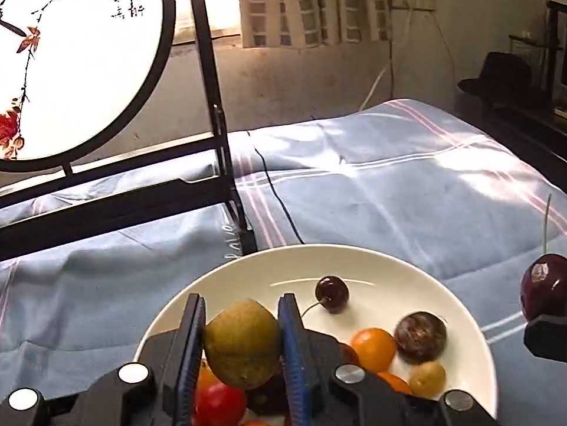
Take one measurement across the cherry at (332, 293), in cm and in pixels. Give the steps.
Physical size ~ 3.3 cm
Edge pixels: (332, 275), (332, 314)
Apparent size = 314 - 275 = 39 px
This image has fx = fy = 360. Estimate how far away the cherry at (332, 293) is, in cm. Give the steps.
Distance = focal length * physical size / apparent size = 360 * 3.3 / 39 = 30.5 cm
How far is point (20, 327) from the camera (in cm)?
30.9
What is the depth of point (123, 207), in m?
0.395
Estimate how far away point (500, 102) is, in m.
0.925
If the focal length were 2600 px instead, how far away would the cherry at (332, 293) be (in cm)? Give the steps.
Distance = focal length * physical size / apparent size = 2600 * 3.3 / 39 = 220.0 cm
